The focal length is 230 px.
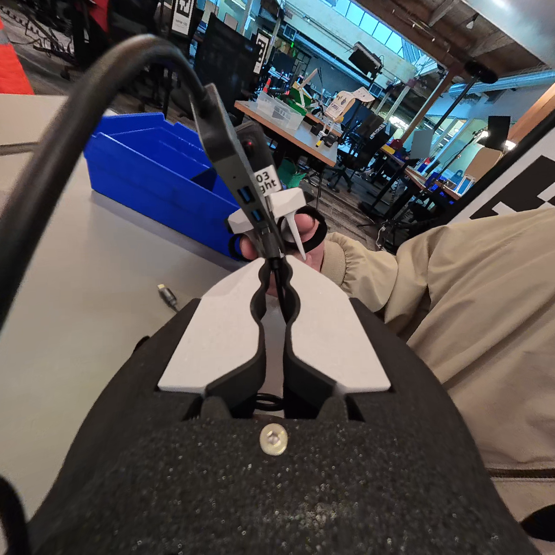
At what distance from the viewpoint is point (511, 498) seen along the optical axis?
8.67 inches

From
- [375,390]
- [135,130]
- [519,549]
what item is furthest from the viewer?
[135,130]

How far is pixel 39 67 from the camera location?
209.8cm

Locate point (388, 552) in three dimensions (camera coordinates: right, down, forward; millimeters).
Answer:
(17, 43, 36)

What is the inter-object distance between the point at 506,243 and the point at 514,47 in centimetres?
628.1

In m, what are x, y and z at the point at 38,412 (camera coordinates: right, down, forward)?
(-0.187, 0.106, 0.183)

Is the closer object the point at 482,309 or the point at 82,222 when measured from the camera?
the point at 482,309

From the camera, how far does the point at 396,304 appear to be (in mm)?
382

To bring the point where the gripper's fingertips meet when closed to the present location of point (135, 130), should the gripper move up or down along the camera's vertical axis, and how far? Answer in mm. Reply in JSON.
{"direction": "up", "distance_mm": 256}

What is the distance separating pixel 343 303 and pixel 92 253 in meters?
0.338

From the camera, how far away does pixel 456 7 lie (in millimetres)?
4306

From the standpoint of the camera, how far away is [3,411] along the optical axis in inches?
6.89

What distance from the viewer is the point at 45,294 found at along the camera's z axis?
24.2 cm

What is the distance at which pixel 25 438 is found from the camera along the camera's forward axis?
171mm

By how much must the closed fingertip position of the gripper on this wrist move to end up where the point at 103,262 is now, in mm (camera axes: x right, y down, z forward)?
(-221, -10, 156)

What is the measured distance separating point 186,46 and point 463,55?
579.5 centimetres

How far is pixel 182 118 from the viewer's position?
2.823 meters

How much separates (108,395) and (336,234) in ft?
1.218

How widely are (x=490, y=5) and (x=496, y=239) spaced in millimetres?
4327

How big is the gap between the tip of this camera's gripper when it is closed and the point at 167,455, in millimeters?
109

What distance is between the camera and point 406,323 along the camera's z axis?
39.2 cm

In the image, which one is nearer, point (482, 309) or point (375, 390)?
point (375, 390)

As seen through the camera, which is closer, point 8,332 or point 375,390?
point 375,390

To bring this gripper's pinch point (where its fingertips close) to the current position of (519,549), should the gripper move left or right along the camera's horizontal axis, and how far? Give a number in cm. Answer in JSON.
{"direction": "right", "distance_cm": 4.2}

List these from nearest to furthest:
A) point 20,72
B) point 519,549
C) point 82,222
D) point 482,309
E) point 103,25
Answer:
1. point 519,549
2. point 482,309
3. point 82,222
4. point 20,72
5. point 103,25

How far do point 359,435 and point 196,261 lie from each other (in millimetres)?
361

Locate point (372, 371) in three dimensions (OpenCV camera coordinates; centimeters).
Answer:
(2.7, 2.7, 6.7)
